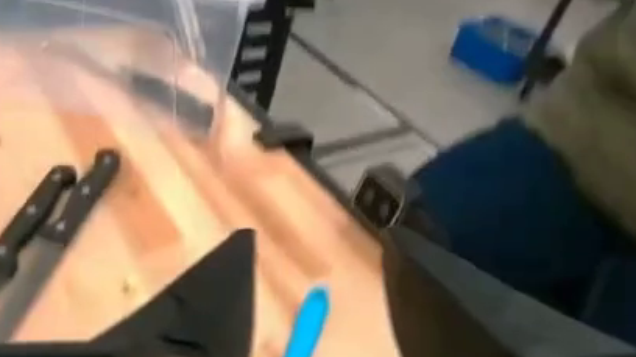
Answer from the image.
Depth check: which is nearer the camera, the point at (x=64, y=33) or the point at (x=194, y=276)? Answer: The point at (x=194, y=276).
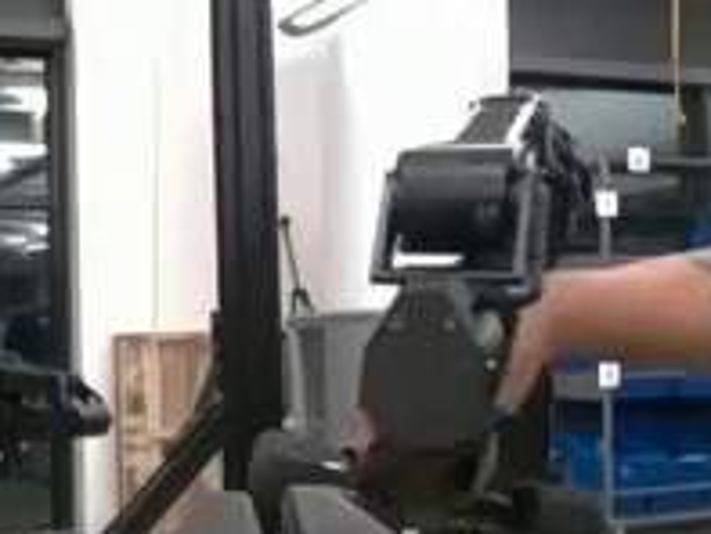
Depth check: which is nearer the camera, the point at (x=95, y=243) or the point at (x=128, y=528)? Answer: The point at (x=128, y=528).
